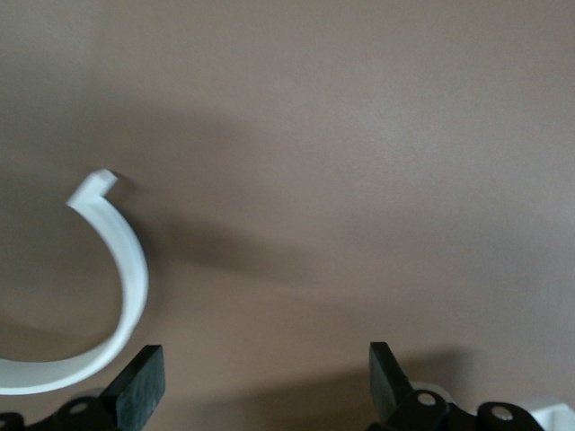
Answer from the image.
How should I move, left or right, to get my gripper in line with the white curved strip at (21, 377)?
Left!

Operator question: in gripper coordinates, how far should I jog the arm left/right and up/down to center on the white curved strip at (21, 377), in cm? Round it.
18 cm to the left / 6 cm down.

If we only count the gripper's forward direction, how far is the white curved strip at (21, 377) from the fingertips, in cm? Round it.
Approx. 8 cm.

